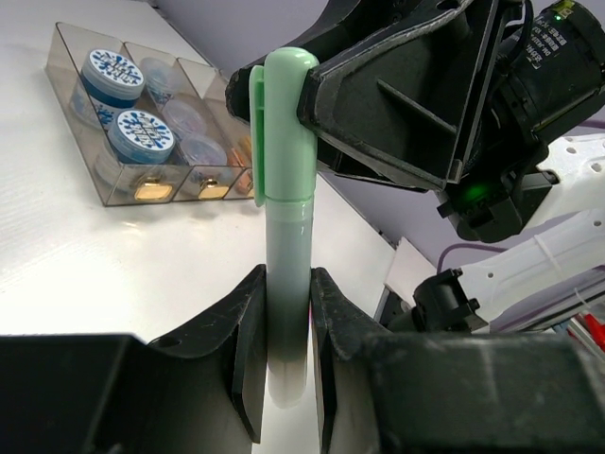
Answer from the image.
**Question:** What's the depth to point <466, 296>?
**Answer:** It's 0.453 m away.

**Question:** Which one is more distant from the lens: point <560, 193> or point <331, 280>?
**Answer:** That would be point <560, 193>.

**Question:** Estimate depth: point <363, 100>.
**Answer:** I'd say 0.112 m.

